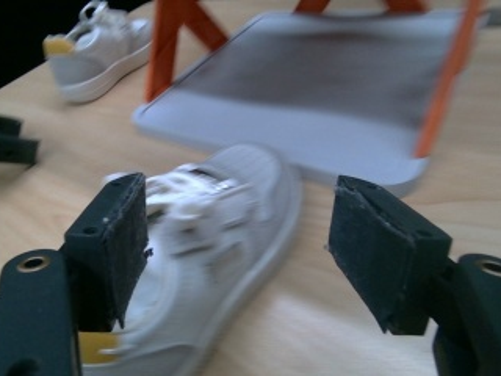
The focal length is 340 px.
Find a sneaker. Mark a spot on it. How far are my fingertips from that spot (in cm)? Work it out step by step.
Where the fingertips would meet: pixel (237, 207), depth ≈ 11.2 cm
Sneaker: pixel (99, 52), depth ≈ 37.2 cm
Ahead = object depth - fingertip depth = 37.2 - 11.2 = 26.0 cm
Right of the fingertips ≈ -13.1 cm
Down from the fingertips ≈ -15.5 cm
Total distance = √(ahead² + right² + down²) = √(26.0² + (-13.1)² + (-15.5)²) = 33.0 cm
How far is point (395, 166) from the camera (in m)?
0.20
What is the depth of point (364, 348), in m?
0.15
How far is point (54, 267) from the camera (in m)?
0.06
